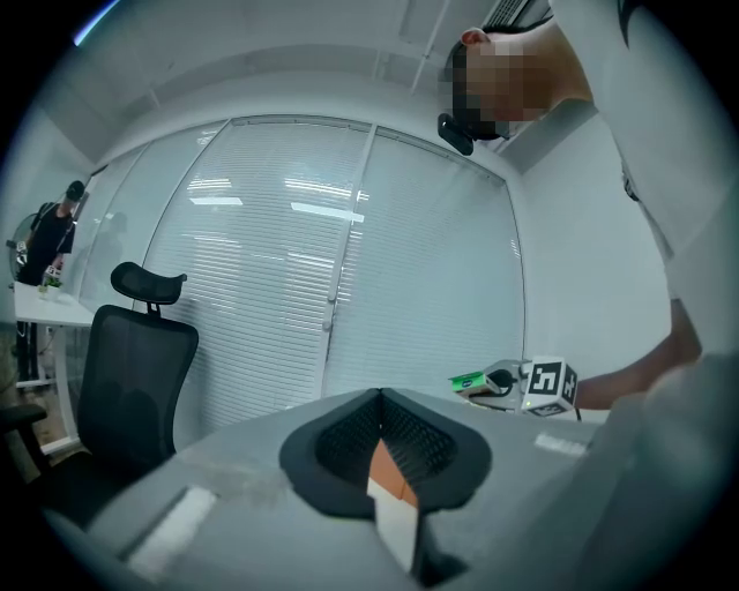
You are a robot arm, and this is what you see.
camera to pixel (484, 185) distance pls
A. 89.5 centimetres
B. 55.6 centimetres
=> A.
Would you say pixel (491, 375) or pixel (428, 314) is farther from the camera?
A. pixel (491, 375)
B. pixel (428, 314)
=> B.
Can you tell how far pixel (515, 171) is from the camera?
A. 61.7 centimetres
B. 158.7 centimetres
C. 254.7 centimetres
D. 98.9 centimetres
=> D.
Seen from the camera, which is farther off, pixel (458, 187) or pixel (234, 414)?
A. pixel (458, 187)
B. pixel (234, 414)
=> A.
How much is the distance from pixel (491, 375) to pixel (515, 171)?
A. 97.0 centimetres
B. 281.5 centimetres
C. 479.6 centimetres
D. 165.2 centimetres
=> D.
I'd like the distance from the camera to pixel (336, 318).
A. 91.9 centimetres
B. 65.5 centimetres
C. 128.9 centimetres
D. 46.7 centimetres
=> B.
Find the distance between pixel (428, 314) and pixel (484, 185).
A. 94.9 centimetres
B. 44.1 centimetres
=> A.
